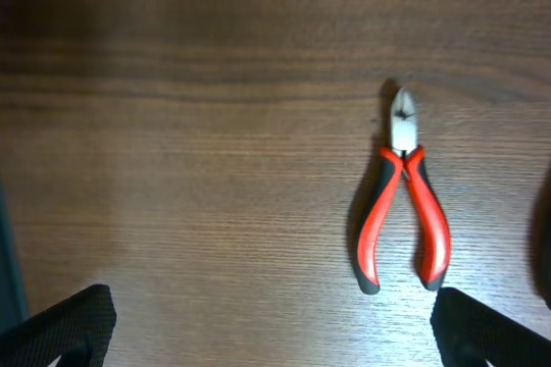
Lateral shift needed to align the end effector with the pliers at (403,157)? 6.6 centimetres right
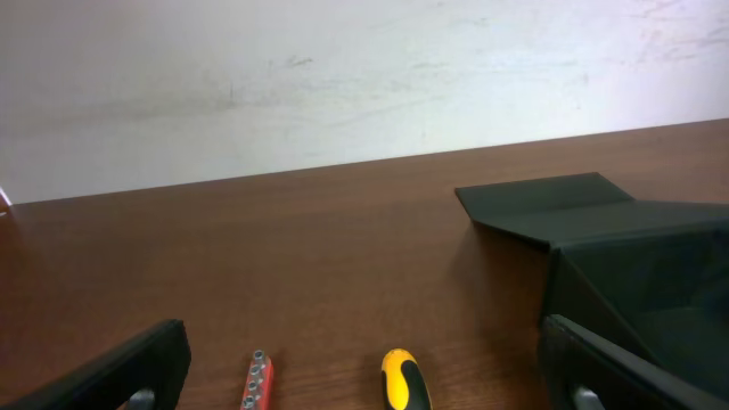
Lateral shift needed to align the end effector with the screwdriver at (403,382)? 2.5 centimetres right
